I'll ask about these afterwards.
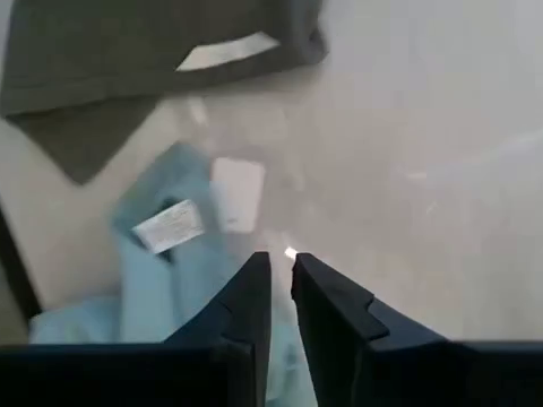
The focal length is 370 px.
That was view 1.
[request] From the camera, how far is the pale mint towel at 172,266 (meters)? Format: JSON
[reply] {"estimate_m": 0.238}
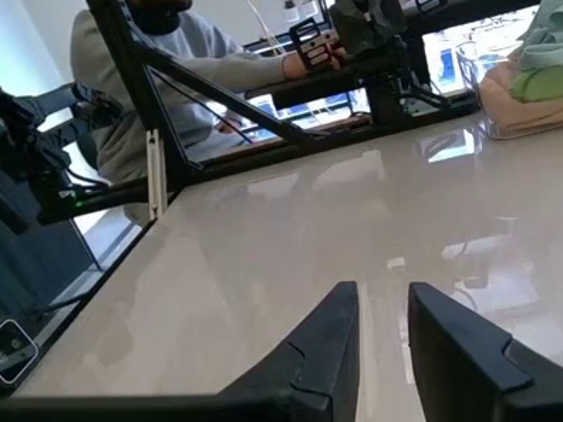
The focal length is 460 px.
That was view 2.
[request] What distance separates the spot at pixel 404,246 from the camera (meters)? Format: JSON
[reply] {"estimate_m": 0.417}
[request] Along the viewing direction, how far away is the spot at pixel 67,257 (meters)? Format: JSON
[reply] {"estimate_m": 2.619}
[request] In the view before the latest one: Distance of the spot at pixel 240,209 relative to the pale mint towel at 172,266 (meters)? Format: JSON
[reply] {"estimate_m": 0.060}
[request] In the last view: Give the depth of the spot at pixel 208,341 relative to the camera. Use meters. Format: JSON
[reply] {"estimate_m": 0.392}
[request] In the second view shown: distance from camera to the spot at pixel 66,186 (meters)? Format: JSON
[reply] {"estimate_m": 0.850}
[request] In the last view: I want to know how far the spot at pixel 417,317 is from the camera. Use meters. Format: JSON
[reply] {"estimate_m": 0.092}
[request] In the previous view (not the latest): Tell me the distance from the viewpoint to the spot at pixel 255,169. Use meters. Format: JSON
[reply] {"estimate_m": 0.253}
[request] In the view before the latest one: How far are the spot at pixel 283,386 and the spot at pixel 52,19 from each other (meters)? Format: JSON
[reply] {"estimate_m": 0.284}
